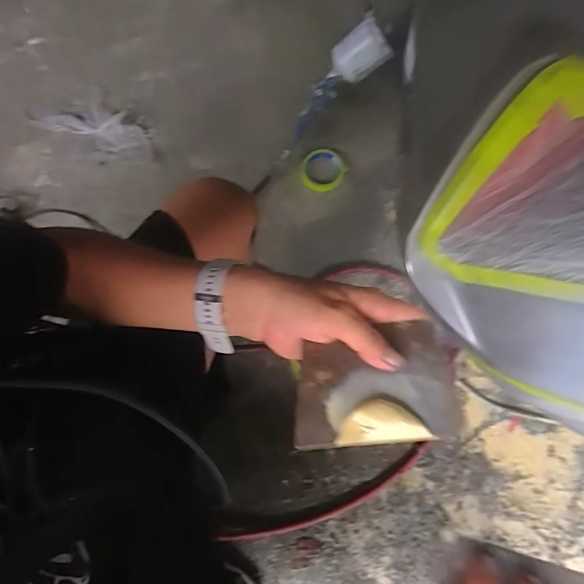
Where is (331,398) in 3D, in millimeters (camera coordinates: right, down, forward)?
(30, 81, 317)

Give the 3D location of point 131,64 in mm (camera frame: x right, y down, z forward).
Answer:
(-382, -543, 1026)

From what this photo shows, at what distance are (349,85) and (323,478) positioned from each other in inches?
32.39

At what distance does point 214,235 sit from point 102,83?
68.4 centimetres

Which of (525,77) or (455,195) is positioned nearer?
(525,77)

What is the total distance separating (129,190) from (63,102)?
279mm

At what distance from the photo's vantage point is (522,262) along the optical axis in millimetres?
273

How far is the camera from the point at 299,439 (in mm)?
308

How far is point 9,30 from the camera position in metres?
1.08

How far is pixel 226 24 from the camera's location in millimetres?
1175

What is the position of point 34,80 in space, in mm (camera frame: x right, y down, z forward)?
(-615, -505, 1034)

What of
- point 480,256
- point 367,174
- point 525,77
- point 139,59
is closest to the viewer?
point 525,77

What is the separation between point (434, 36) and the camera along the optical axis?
2.290 ft

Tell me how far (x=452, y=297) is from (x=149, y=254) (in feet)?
0.85

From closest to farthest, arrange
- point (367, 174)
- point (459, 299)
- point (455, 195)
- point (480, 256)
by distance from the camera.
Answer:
point (455, 195) < point (480, 256) < point (459, 299) < point (367, 174)

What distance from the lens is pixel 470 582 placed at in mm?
233

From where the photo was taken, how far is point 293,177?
0.93 metres

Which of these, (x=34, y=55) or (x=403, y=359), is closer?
(x=403, y=359)

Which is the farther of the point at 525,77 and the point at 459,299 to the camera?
the point at 459,299

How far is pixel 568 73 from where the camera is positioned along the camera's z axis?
0.16 metres

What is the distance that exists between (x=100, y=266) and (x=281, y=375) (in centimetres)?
50.0

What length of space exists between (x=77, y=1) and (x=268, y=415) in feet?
3.78

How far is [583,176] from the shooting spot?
195 millimetres
